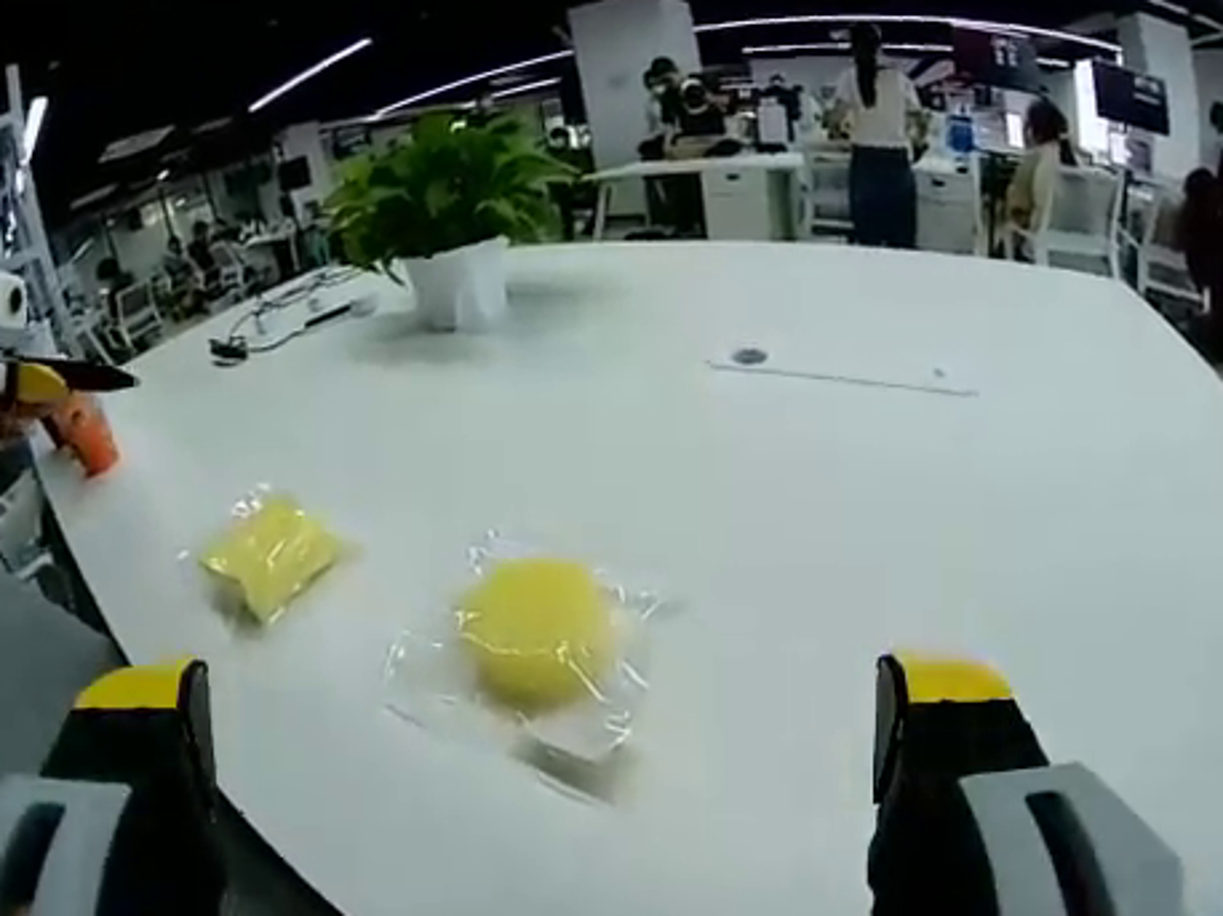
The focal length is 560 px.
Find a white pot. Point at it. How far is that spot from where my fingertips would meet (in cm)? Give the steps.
Where the fingertips would meet: at (589, 650), depth ≈ 12.8 cm
White pot: at (460, 284), depth ≈ 79.1 cm
Forward = object depth - fingertip depth = 79.1 - 12.8 = 66.3 cm
Right of the fingertips ≈ -13.0 cm
Down from the fingertips ≈ -25.2 cm
Distance = √(forward² + right² + down²) = √(66.3² + (-13.0)² + (-25.2)²) = 72.1 cm
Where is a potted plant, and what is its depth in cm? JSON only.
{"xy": [436, 204], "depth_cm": 64.6}
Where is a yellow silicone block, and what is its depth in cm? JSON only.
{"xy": [535, 618], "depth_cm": 27.0}
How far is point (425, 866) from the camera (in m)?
0.19
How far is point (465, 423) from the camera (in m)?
0.57
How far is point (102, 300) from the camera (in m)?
4.00
